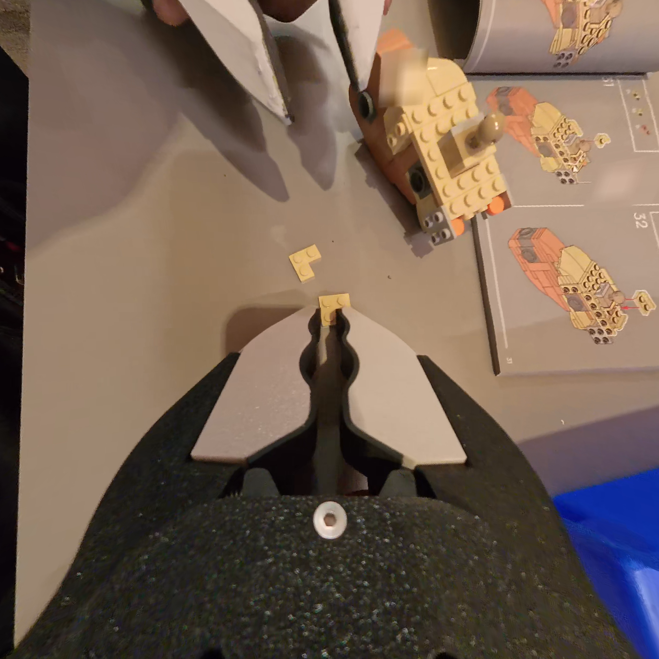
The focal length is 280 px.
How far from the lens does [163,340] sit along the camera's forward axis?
0.14 meters

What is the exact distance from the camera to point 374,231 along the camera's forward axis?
0.16m

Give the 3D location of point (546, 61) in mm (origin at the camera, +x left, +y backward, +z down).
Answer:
(-127, -161, -156)

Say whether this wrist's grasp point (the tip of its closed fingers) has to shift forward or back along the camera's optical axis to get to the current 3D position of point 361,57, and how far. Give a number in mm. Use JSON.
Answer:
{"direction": "back", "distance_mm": 57}

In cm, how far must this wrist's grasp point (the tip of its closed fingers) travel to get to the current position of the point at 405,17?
21.0

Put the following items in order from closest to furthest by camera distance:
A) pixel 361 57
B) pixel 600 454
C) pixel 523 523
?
pixel 523 523 < pixel 361 57 < pixel 600 454

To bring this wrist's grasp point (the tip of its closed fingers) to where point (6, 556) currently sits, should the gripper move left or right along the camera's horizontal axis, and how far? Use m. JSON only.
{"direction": "left", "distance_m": 0.147}

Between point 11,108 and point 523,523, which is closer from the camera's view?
point 523,523

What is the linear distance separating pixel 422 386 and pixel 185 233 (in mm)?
145

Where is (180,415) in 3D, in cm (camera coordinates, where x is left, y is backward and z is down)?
(3.9, -7.3, 2.3)

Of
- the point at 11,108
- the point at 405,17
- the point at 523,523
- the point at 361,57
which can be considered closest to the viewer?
the point at 523,523

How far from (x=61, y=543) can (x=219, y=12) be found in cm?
21.2

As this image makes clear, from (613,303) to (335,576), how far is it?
0.642 ft

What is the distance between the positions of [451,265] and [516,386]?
0.238ft

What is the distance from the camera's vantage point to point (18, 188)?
0.518 ft

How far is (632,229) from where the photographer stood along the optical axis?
6.29 inches

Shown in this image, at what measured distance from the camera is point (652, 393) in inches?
5.74

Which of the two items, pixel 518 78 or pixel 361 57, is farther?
pixel 518 78

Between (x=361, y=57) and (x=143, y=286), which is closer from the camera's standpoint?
(x=361, y=57)

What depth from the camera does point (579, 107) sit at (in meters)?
0.17

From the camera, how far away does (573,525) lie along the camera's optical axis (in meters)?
0.10

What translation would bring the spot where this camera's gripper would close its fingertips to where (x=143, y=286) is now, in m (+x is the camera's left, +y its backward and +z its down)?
(0.098, -0.002, -0.013)

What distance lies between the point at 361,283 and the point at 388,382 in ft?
0.26

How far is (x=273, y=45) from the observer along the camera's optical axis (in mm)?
90

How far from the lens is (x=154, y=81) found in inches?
6.60

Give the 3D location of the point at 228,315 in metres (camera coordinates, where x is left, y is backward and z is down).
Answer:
(0.053, -0.145, -0.007)

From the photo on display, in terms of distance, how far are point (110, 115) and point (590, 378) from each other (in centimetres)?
30.7
